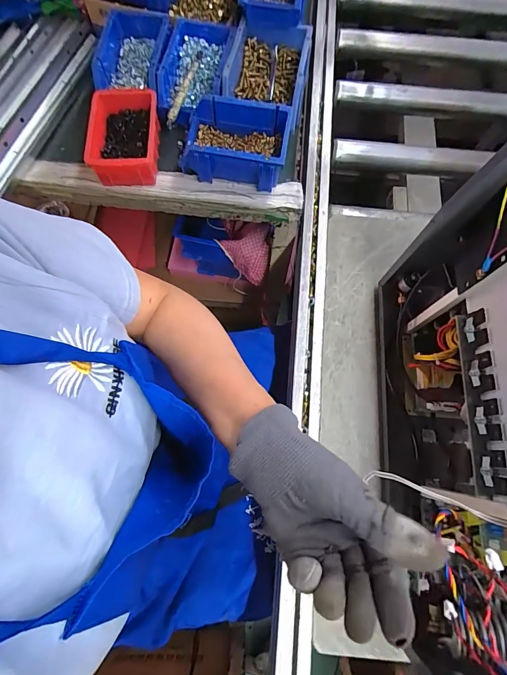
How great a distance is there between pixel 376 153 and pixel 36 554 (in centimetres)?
74.3

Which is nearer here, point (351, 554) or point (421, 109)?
point (351, 554)

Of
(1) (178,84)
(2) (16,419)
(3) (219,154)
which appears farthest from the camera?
(1) (178,84)

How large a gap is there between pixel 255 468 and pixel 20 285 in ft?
0.619

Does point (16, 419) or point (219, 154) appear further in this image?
point (219, 154)

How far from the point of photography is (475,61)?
29.82 inches

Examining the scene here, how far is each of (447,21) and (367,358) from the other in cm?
86.4

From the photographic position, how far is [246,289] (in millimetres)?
890

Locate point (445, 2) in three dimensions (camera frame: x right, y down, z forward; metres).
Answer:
(0.426, -0.745, 0.781)

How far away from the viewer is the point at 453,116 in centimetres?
71.8

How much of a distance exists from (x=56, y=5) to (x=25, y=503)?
0.867 metres

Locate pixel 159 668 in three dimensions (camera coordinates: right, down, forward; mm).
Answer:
(-221, 773, 822)

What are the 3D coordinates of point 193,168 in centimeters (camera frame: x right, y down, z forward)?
(-9.3, -26.2, 54.5)

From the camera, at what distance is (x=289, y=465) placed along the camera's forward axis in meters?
0.240

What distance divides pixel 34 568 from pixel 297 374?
1.238 feet

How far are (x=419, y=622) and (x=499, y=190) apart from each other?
18.06 inches

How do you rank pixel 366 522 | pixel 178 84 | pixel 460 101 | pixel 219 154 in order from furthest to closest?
pixel 460 101 > pixel 178 84 > pixel 219 154 > pixel 366 522

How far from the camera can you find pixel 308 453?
0.244 meters

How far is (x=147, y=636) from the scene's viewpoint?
46.5 cm

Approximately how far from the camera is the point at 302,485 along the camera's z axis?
0.233 m

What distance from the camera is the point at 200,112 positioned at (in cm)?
54.6

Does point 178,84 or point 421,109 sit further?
point 421,109

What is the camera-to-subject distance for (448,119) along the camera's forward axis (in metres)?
0.726
